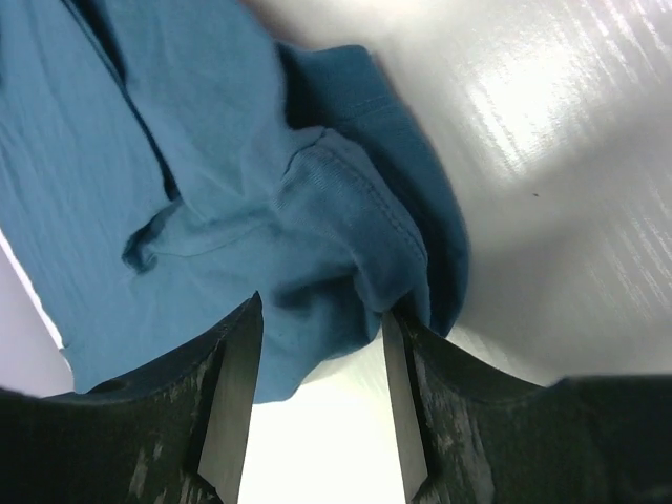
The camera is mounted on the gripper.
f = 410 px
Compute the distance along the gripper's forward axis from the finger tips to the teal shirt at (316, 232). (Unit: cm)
1.7
